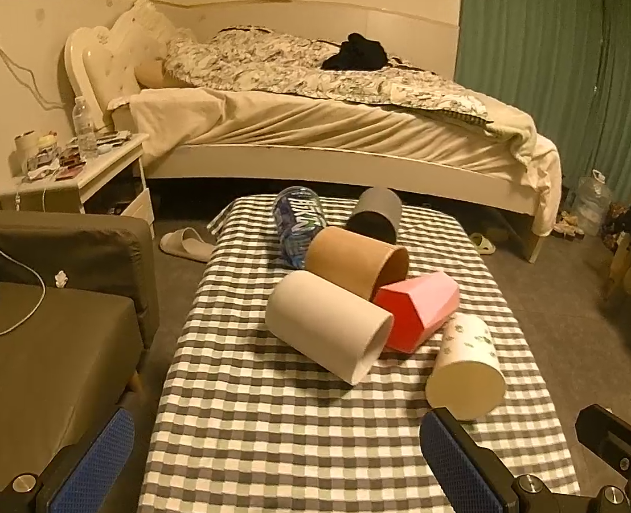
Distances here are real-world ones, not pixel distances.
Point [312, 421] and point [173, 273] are 1.06 m apart.
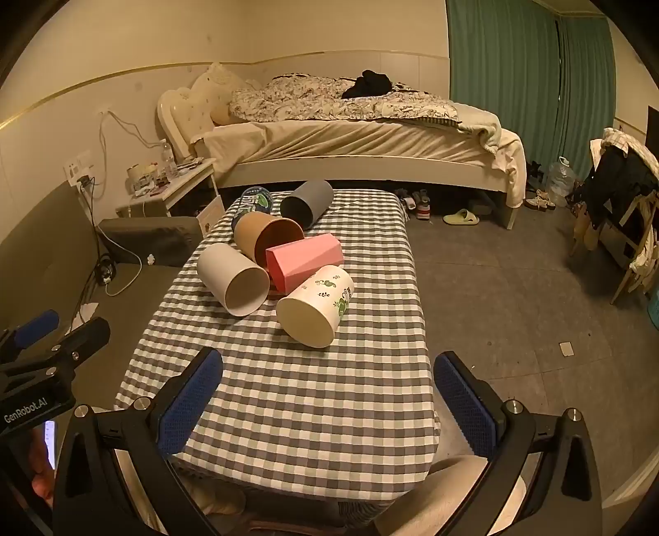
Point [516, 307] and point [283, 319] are 1.06 m apart.
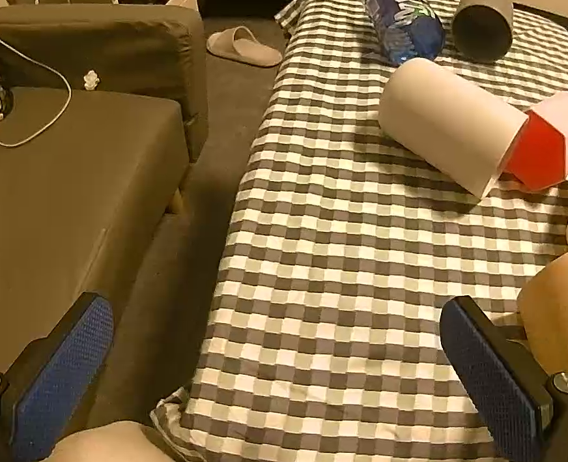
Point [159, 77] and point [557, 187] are 0.64 m apart.
